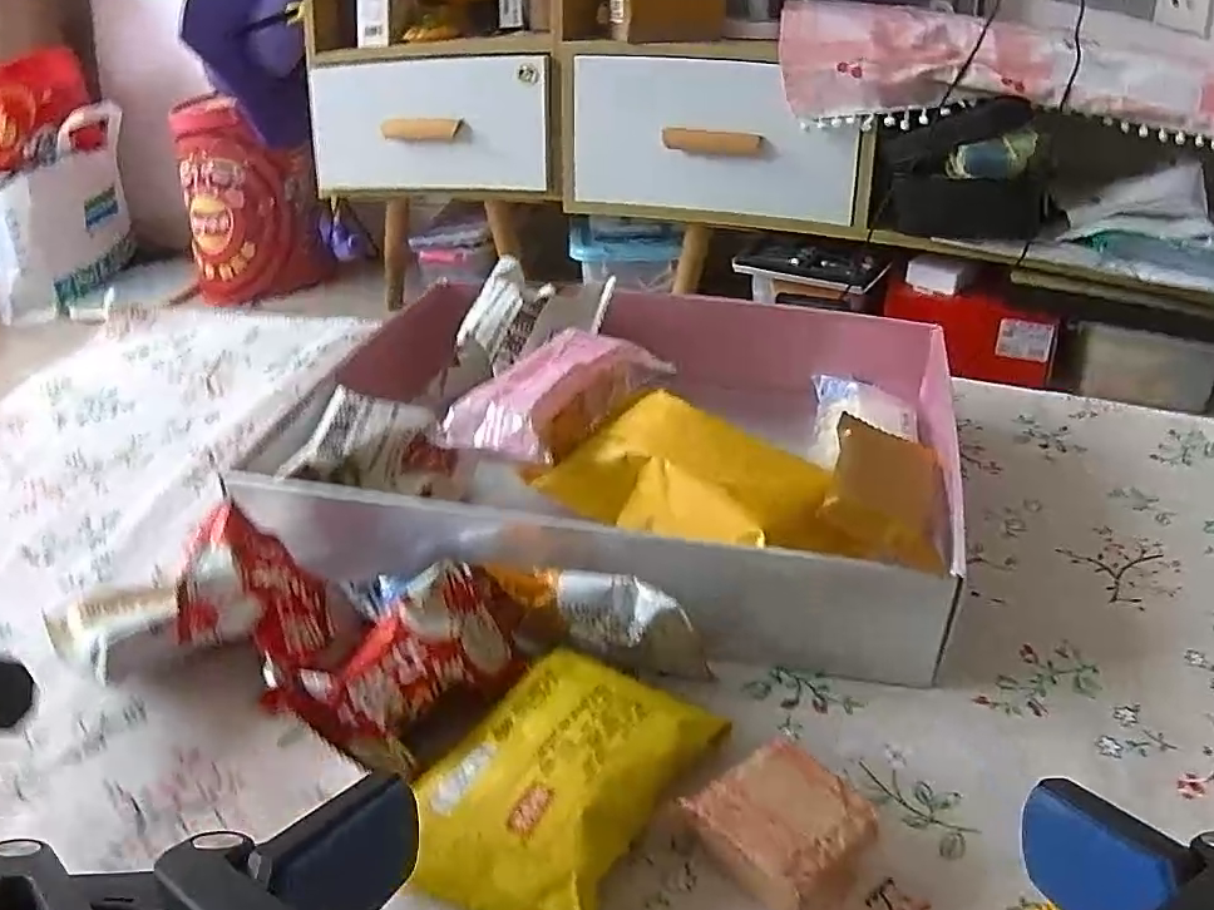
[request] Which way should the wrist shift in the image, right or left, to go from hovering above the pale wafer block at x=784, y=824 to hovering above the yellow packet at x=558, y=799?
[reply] left
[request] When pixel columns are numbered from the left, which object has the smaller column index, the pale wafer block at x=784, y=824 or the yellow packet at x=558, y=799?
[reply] the yellow packet
